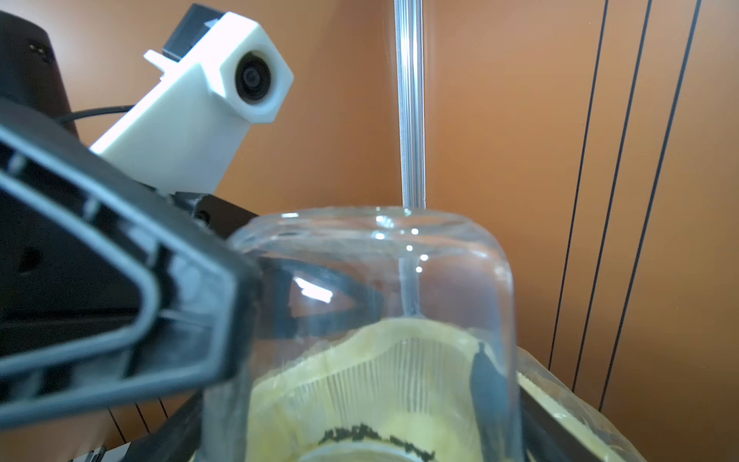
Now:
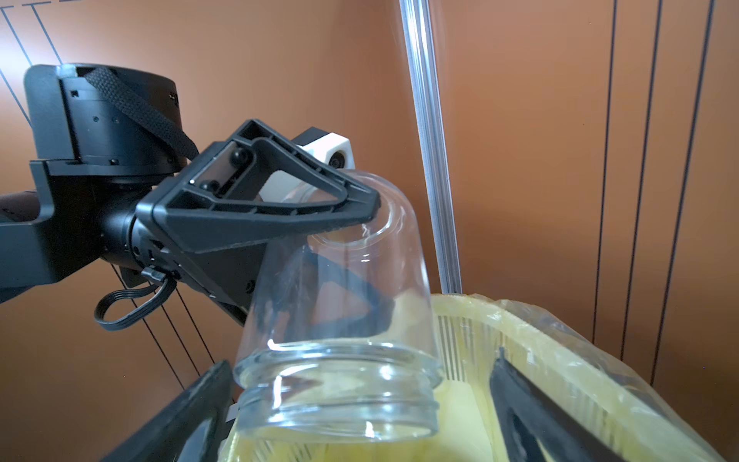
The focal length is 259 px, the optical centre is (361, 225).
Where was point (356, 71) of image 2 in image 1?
[345, 76]
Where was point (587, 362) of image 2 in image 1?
[571, 414]
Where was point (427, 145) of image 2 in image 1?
[408, 162]
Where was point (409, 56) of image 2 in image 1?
[399, 74]
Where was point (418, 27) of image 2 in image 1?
[410, 43]
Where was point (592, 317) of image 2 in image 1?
[550, 348]
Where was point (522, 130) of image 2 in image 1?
[501, 161]
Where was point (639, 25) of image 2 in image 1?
[618, 82]
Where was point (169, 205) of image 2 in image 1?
moved
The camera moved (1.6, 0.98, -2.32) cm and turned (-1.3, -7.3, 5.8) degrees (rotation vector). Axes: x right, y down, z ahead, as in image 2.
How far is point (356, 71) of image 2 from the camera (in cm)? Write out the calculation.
In image 1: (345, 76)
Lens distortion: small, but non-square pixels can throw off triangulation
Depth by eye ≈ 56.0 cm
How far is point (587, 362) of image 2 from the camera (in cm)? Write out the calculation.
In image 1: (571, 414)
Lens distortion: small, but non-square pixels can throw off triangulation
Depth by eye ≈ 17.7 cm
